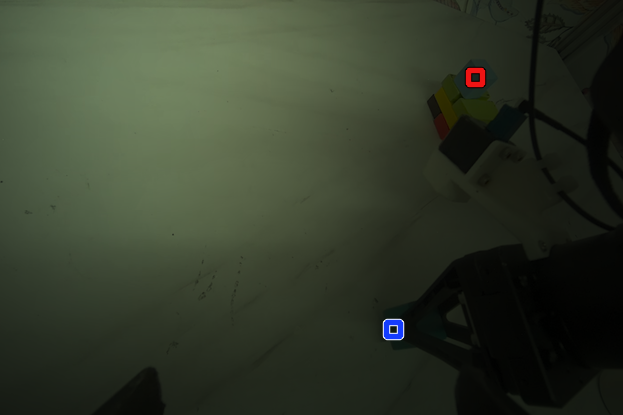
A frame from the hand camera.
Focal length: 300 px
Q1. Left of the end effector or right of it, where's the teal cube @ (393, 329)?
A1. right

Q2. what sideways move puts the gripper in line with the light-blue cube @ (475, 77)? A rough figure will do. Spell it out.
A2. right eight inches

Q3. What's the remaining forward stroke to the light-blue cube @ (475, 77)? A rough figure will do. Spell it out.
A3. twelve inches

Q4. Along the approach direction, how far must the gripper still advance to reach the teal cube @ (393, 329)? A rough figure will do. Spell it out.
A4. four inches

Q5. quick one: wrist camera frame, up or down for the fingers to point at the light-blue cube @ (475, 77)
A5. up

